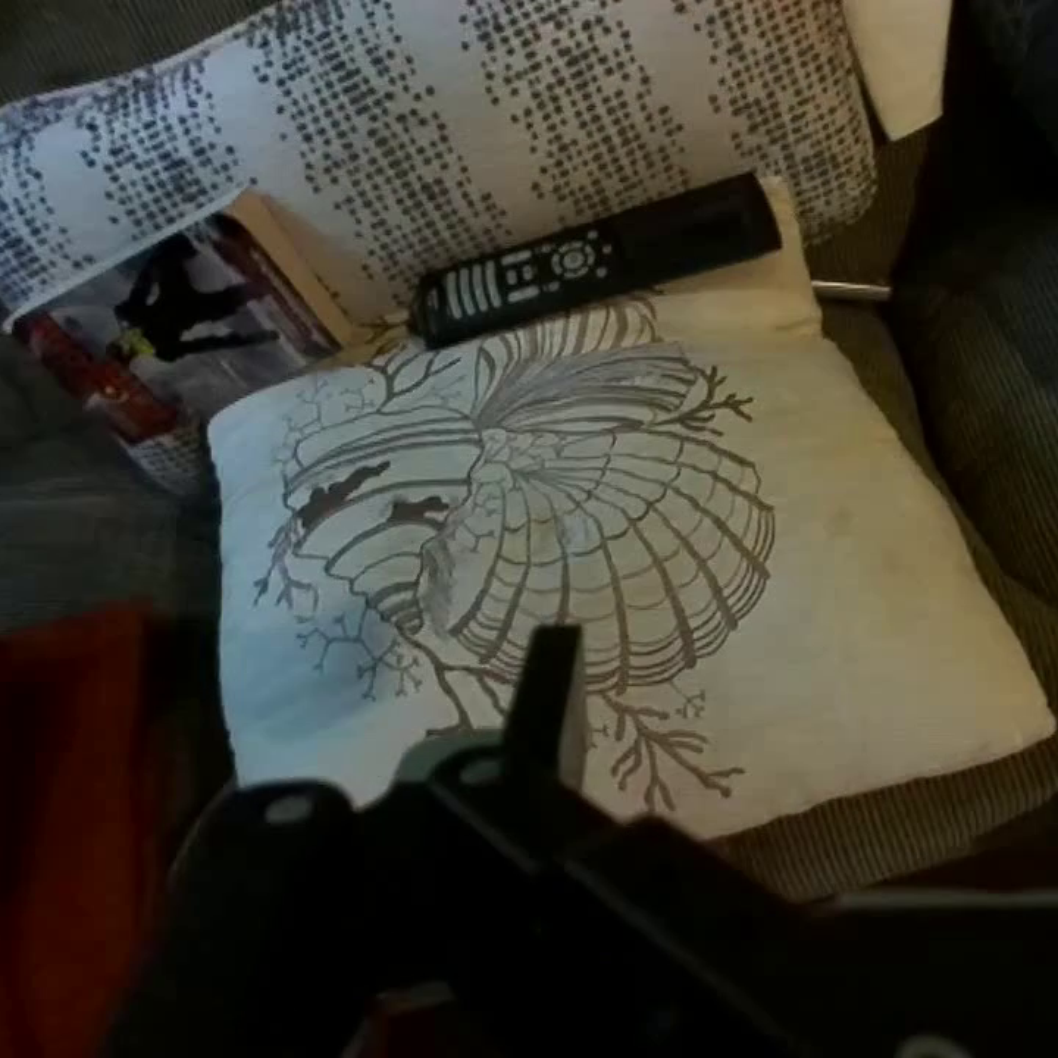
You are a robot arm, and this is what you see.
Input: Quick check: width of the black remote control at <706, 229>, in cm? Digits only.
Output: 4.7
